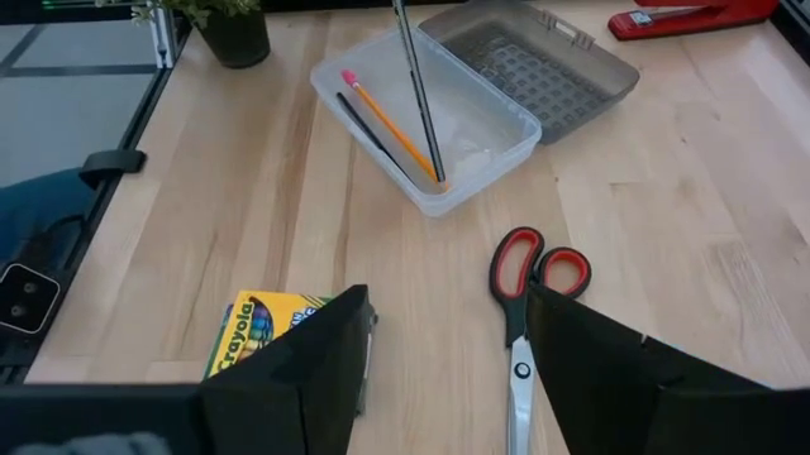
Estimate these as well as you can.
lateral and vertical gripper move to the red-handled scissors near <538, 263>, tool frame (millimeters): 94 to the right, 84 down
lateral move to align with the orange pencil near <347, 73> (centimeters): 7.5 to the left
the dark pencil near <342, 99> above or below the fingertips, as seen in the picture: above
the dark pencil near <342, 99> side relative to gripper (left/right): left
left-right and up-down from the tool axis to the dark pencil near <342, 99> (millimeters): 80 to the left, 33 up
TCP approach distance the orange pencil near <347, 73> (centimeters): 37.4
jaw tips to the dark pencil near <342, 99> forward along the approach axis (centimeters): 35.8
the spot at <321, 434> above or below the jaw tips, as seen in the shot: below
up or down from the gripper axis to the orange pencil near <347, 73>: up
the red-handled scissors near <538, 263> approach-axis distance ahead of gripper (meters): 0.201
